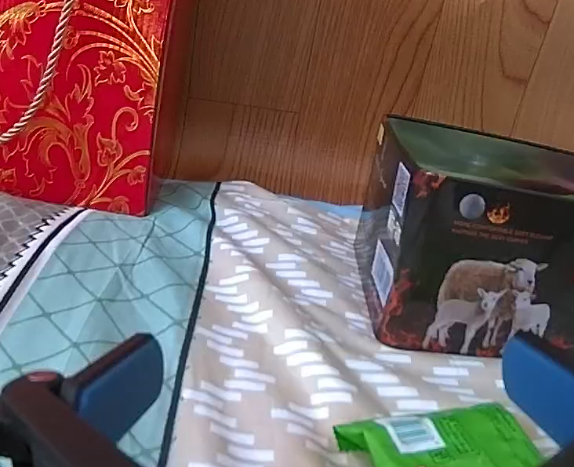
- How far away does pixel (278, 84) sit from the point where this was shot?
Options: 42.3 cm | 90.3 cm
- 42.3 cm
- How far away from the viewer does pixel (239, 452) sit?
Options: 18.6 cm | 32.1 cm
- 18.6 cm
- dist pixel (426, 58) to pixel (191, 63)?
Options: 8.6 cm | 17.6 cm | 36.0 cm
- 17.6 cm
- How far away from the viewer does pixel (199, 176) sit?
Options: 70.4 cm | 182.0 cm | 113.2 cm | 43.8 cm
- 43.8 cm
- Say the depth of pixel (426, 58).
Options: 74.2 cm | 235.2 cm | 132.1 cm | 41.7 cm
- 41.7 cm
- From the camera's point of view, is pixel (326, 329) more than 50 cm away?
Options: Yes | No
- No
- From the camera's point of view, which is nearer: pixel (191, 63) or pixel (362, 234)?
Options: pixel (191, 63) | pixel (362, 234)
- pixel (362, 234)
